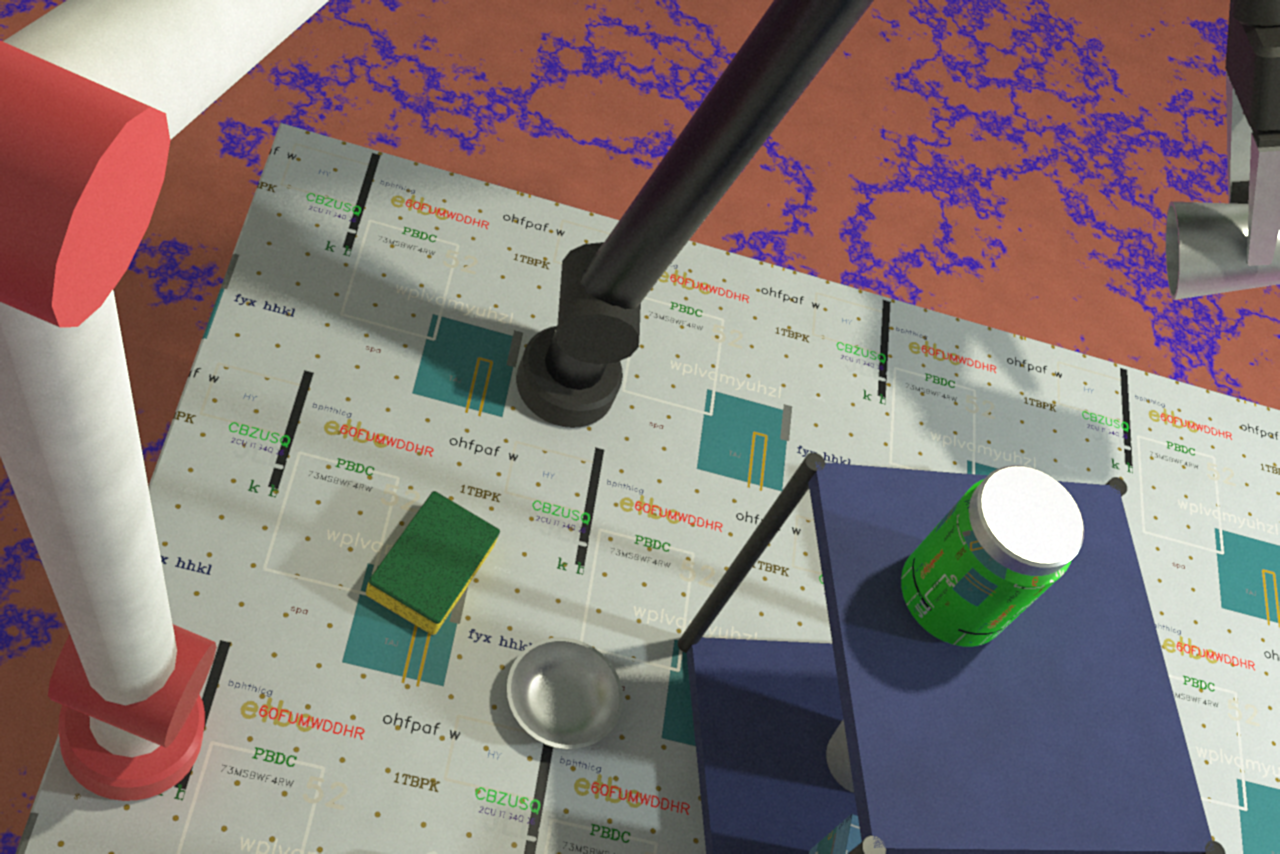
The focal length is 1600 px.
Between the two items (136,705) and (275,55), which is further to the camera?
(275,55)

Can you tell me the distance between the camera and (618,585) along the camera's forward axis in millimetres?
1291

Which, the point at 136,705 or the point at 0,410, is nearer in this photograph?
the point at 0,410

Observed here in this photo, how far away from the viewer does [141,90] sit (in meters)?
0.513

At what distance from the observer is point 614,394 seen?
4.430 feet

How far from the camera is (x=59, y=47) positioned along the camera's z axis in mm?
494

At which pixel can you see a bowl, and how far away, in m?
[564, 693], 1.224 m

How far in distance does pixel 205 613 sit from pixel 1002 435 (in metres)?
0.735

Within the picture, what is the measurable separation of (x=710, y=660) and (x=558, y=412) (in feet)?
0.800

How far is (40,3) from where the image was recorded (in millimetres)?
2292

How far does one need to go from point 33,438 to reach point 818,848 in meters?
0.742

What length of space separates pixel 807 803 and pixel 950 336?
518 millimetres

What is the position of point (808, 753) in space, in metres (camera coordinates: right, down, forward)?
(0.131, 0.253, 1.240)

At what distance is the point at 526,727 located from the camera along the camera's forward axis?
1.183 meters

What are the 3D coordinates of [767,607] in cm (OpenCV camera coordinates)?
(10.5, 14.9, 131.8)

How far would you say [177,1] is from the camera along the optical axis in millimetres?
547

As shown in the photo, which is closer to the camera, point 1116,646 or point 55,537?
point 55,537

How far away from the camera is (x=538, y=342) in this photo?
135.4 centimetres
